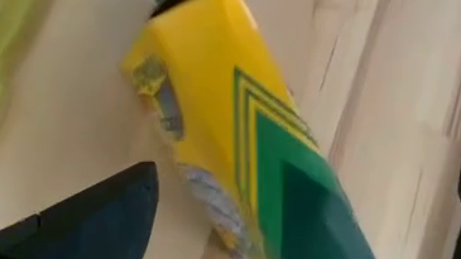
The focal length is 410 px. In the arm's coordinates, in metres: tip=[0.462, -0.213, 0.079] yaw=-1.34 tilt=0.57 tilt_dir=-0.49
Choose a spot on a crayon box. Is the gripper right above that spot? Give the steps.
Crayon box: pixel (243, 163)
Spot straight below the gripper: (305, 174)
Error right in the image: about -0.017 m
Error up in the image: about 0.003 m
Image right, in the arm's axes = (cos(yaw), sin(yaw)) = (cos(-1.34), sin(-1.34)) = (0.229, -0.973)
Image up, in the arm's axes = (-sin(yaw), cos(yaw)) = (0.973, 0.229)
Move = error right * image right + error up * image up = -0.017 * (0.229, -0.973) + 0.003 * (0.973, 0.229) = (-0.001, 0.017) m
New position = tip + move = (0.462, -0.213) + (-0.001, 0.017) = (0.461, -0.196) m
Distance to move = sqrt((-0.001)^2 + 0.017^2) = 0.017 m
Lined up (within 0.02 m)? 0.017 < 0.02, so yes
